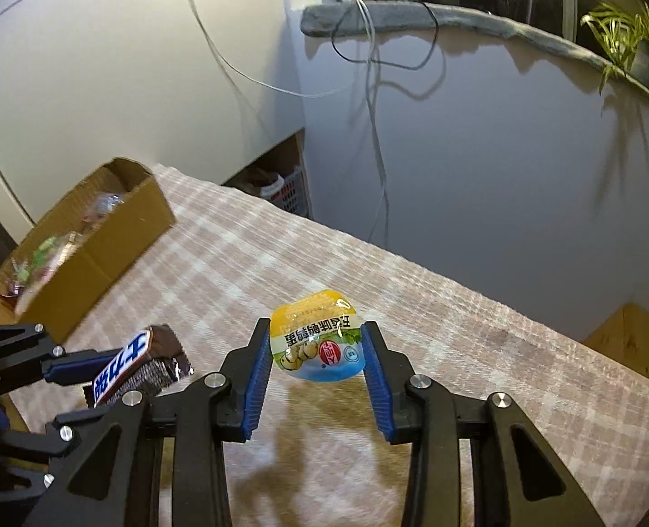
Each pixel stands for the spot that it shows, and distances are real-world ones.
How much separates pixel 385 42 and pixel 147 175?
470 millimetres

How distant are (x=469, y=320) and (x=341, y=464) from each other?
0.12m

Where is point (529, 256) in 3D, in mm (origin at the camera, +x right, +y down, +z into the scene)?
(469, -12, 514)

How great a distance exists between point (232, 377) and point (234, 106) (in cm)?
54.4

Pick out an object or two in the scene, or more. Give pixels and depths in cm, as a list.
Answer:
- cardboard box (99,247): 19.6 cm

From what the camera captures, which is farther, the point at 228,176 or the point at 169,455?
the point at 228,176

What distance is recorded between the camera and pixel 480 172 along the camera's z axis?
478 millimetres

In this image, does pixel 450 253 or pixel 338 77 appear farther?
pixel 450 253

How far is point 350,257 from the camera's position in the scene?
22.0cm

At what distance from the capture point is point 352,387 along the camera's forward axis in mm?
158

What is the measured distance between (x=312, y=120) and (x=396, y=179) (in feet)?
0.85

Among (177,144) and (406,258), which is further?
(406,258)

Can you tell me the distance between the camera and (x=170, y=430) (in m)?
0.06

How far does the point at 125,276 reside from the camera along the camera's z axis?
23.2 centimetres

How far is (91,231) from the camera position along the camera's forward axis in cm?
18.4

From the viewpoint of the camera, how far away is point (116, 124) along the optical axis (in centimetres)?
29.9

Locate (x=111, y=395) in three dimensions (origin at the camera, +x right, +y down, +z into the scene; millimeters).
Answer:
(-101, 65, 94)

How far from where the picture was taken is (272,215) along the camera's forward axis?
0.860ft
